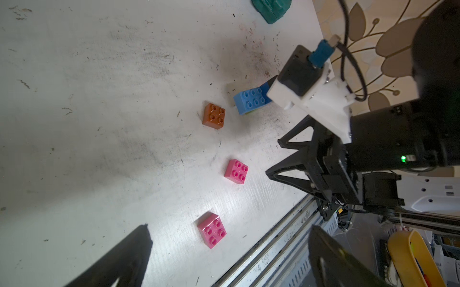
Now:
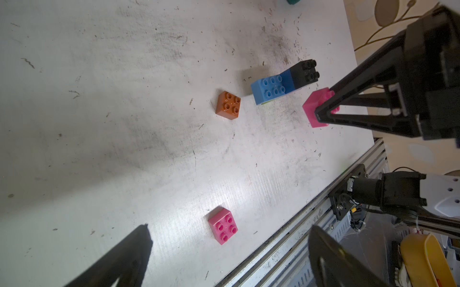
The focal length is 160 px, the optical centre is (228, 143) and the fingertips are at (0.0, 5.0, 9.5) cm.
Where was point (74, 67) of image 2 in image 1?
[67, 86]
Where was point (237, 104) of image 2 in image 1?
[222, 115]
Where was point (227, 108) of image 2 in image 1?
[212, 118]
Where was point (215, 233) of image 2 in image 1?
[205, 238]
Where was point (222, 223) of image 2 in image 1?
[211, 228]
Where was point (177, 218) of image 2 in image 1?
[166, 224]
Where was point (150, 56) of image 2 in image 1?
[139, 74]
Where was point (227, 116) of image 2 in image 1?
[213, 126]
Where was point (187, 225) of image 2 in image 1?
[177, 231]
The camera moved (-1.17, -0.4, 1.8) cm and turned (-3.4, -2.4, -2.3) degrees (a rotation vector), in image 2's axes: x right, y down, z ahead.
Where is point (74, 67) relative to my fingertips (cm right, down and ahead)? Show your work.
Match in image 1: (67, 86)
Lens distortion: small
Corrected for the turn = (67, 86) rotated by (3.4, 2.4, 2.3) degrees = (79, 71)
Disparity in x = 79 - 74 = 5 px, too small to triangulate
Estimated depth ~ 17.4 cm
Right of the camera ~ -16.8 cm
Down from the camera ~ -7.8 cm
Offset = (right, down, depth) - fingertips = (-16.8, -7.8, 17.4) - (0.0, 5.0, 9.5) = (-16.8, -12.8, 7.9) cm
Would closing now pinch that exact spot? no
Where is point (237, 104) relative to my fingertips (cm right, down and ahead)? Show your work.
Match in image 1: (222, 115)
Lens distortion: small
Corrected for the turn = (222, 115) rotated by (3.4, 2.4, 2.3) degrees = (230, 105)
Disparity in x = 230 - 237 = -7 px, too small to triangulate
Estimated depth ~ 25.5 cm
Right of the camera ~ 1.4 cm
Down from the camera ~ -5.8 cm
Offset = (right, down, depth) - fingertips = (1.4, -5.8, 25.5) - (0.0, 5.0, 9.5) = (1.4, -10.8, 16.0) cm
Would closing now pinch that exact spot? no
